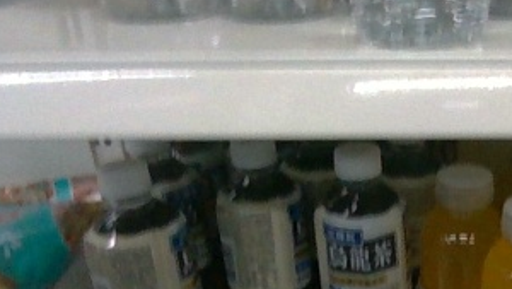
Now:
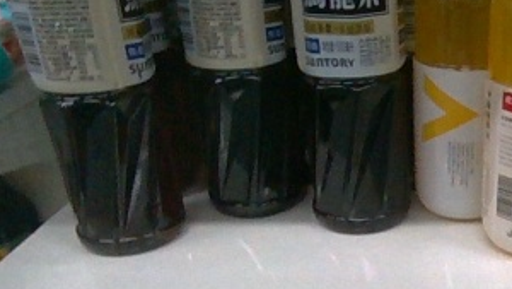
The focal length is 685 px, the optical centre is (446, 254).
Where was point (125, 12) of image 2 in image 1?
[183, 274]
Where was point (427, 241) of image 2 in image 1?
out of view
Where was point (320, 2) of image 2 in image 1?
[342, 264]
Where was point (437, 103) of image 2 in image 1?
out of view
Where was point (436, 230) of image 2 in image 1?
out of view
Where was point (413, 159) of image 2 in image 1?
out of view
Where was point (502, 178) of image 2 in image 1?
out of view
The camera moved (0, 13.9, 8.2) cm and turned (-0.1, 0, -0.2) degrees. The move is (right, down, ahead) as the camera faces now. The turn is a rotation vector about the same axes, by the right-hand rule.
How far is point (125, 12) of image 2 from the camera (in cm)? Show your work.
Match in image 1: (183, 274)
Lens distortion: small
With the camera's turn undone = (183, 274) rotated by (0.1, 0, 0.2) degrees = (183, 272)
Shift in y = 272 - 12 = 260 px
Pixels from centre = 272 - 254 = 18 px
Depth = (focal length * move down - pixels from centre * move ahead) / shift = (685 * 13.9 - 18 * 8.2) / 260 = (9521.5 - 147.6) / 260 = 9373.9 / 260 = 36.1 cm
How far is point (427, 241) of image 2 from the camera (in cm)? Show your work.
Match in image 1: out of view, so can't triangulate
Depth ≈ 42.2 cm
